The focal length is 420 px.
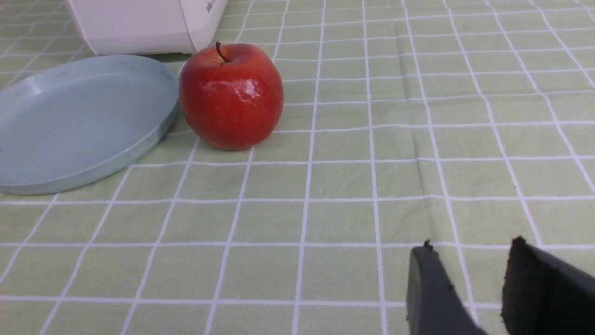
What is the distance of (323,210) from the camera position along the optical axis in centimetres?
28.8

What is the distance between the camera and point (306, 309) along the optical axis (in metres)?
0.24

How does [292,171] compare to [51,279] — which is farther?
[292,171]

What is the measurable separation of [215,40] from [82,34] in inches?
5.36

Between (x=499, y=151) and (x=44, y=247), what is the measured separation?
12.91 inches

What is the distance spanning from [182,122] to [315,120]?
0.388 ft

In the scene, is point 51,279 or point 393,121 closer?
point 51,279

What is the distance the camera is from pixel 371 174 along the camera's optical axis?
309 mm

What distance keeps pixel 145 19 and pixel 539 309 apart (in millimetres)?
418

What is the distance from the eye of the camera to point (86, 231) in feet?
0.97

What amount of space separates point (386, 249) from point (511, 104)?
0.18 m

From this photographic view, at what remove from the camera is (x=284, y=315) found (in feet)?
0.78

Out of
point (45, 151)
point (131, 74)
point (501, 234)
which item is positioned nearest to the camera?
point (501, 234)

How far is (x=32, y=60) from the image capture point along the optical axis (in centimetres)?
49.3

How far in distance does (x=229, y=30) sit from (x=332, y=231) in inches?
12.98

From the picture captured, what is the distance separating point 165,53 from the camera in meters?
0.44

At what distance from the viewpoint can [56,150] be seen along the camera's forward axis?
0.36 m

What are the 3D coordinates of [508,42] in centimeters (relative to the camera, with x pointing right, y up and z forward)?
(20.2, 13.3, 42.5)

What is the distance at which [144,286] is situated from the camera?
0.846 feet

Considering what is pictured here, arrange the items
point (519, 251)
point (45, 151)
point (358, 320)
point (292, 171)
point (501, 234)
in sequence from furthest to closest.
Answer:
1. point (45, 151)
2. point (292, 171)
3. point (501, 234)
4. point (358, 320)
5. point (519, 251)

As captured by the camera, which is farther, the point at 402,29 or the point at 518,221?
the point at 402,29

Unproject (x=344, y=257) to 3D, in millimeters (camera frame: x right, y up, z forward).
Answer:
(23, -51, 260)

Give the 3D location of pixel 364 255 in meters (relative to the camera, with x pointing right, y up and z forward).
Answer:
(0.036, -0.050, 0.260)
